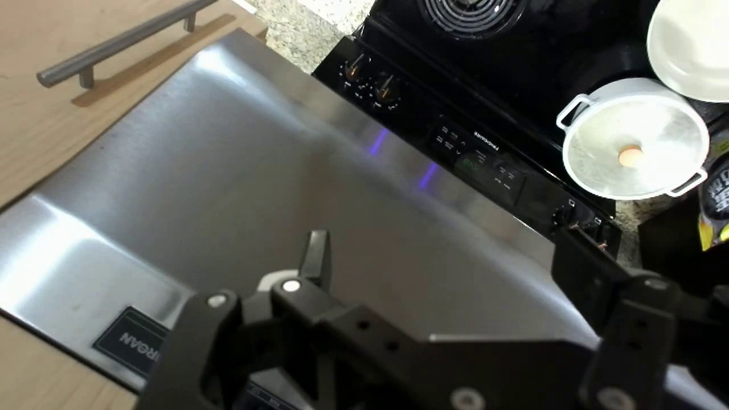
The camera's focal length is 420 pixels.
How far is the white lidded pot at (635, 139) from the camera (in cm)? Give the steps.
Physical span ~ 25.3 cm
Opposite edges: (624, 78), (644, 198)
Span in the image = sqrt((644 - 624)**2 + (198 - 78)**2) = 122 px
Distance = focal length * physical span / span in the image = 420 * 25.3 / 122 = 87.1 cm
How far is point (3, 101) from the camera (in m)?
0.302
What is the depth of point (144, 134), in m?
0.243
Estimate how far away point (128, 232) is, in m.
0.273
